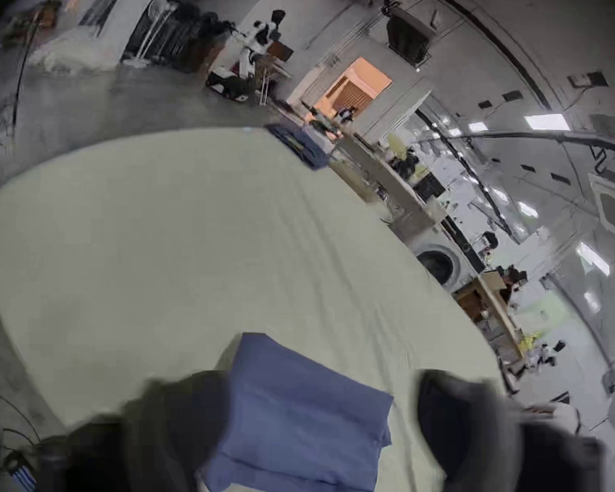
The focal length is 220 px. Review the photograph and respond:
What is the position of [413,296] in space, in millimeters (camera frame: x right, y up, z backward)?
(359, -167, -689)

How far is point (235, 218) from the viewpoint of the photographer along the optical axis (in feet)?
1.214

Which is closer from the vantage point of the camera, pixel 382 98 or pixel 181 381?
pixel 181 381

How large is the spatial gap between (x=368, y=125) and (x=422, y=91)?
178.8cm

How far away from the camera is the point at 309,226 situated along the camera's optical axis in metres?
0.515

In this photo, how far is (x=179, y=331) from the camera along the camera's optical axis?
0.200 m

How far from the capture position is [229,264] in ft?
0.989

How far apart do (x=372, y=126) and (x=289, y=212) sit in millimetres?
5992

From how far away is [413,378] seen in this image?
39.4 centimetres

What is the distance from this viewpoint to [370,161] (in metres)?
1.412

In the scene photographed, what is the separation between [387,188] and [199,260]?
4.948 ft

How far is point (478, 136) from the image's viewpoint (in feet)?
17.159

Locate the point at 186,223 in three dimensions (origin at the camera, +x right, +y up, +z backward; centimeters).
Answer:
(-17.4, 3.5, -29.5)

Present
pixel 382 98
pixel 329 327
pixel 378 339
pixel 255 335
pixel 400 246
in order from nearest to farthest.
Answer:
pixel 255 335, pixel 329 327, pixel 378 339, pixel 400 246, pixel 382 98

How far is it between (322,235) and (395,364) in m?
0.331

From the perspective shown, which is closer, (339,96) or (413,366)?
(413,366)

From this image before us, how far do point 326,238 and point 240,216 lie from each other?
0.743 ft

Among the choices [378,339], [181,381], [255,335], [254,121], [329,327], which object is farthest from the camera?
[254,121]

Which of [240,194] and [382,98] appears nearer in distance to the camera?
[240,194]

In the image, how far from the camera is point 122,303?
0.571 feet

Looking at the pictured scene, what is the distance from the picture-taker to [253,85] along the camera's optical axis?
278.6cm

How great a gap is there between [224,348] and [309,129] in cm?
350.9

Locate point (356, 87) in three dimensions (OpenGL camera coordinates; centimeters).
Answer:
(125.2, 432.9, -505.9)
